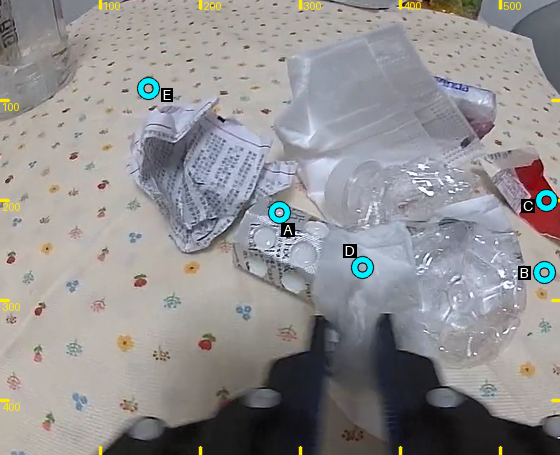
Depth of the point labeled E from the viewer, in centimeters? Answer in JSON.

{"value_cm": 29.3}

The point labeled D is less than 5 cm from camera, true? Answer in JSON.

{"value": false}

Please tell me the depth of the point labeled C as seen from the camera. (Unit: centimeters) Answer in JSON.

{"value_cm": 20.6}

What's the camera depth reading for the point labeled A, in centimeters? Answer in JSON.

{"value_cm": 16.8}

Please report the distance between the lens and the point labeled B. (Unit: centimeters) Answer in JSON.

{"value_cm": 17.0}

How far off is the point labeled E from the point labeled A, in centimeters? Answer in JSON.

{"value_cm": 20.1}

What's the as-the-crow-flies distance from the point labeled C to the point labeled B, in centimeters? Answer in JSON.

{"value_cm": 6.5}

